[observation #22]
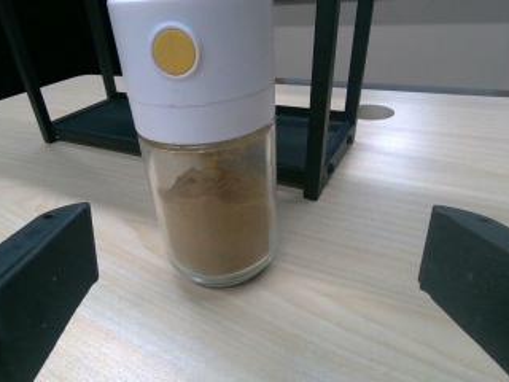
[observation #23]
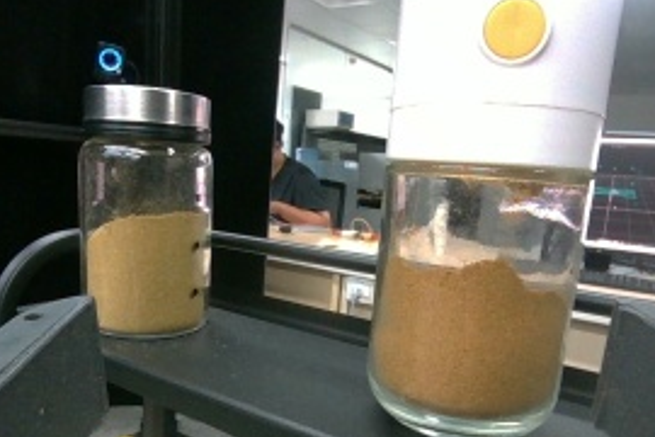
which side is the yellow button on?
Right
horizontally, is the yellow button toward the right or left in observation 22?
Left
